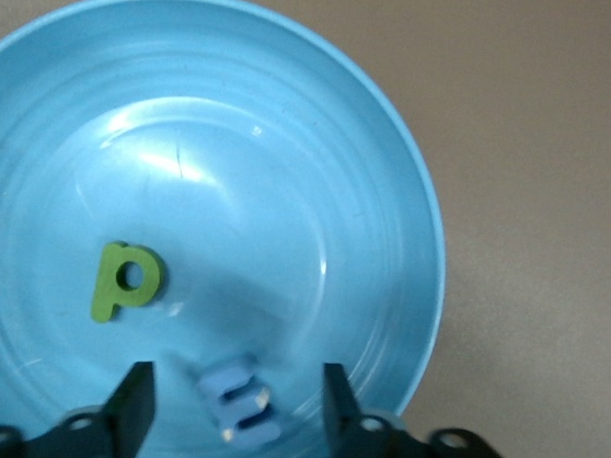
measured fingertip distance to the pale blue letter seen at (238, 402) = 0.8 cm
